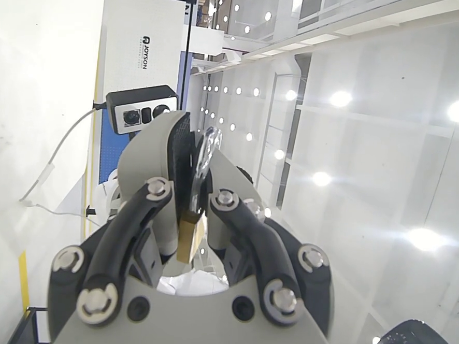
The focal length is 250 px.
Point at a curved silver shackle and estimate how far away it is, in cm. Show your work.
Location: (210, 142)
Opposite edges: (192, 212), (215, 127)
Span in pixels = sqrt((215 - 192)^2 + (212 - 127)^2) = 88 px
True span: about 4.3 cm
Distance = focal length * true span / span in pixels = 250 * 4.3 / 88 = 12.2 cm
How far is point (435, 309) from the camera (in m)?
3.011
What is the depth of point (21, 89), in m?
0.317
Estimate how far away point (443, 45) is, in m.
3.048
